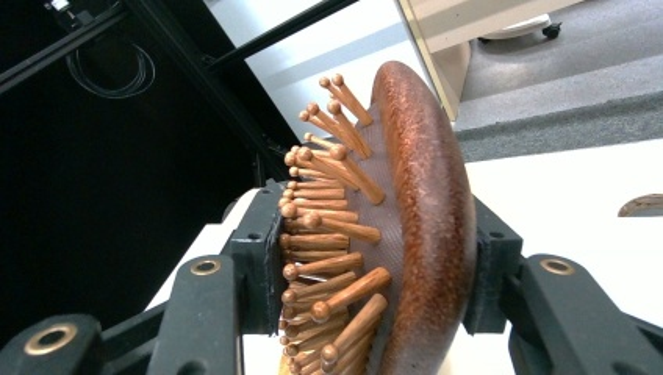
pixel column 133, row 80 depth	1.253m
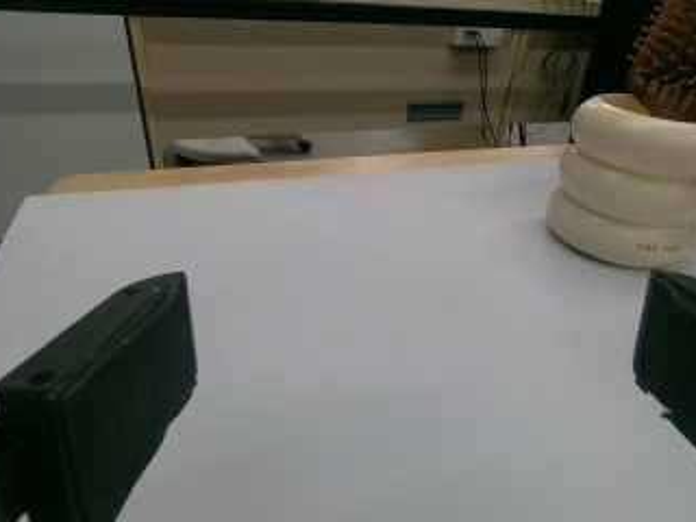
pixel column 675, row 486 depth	0.179m
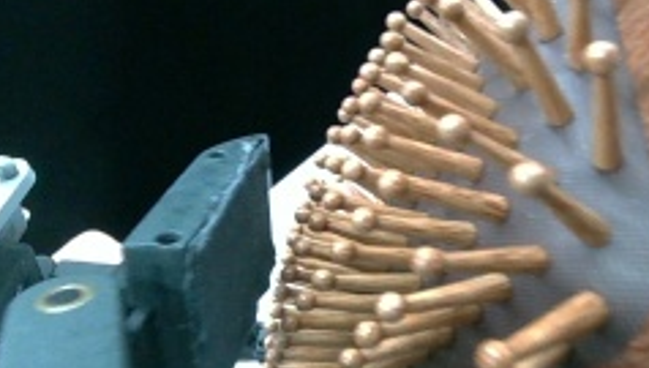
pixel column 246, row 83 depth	1.415m
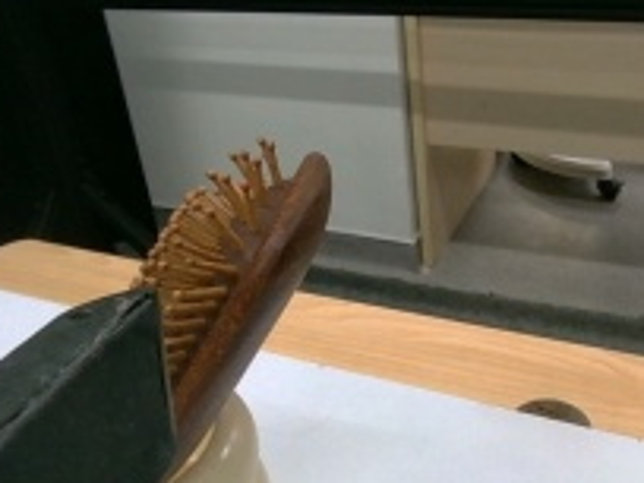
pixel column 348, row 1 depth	1.075m
